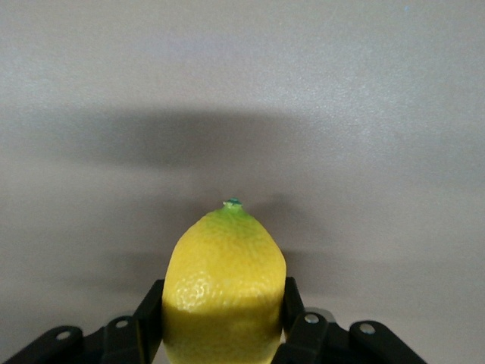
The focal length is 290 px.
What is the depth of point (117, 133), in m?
0.168
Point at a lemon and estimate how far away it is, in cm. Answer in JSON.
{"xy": [226, 274], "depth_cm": 11.5}
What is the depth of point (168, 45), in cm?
15.6
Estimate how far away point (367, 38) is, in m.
0.149
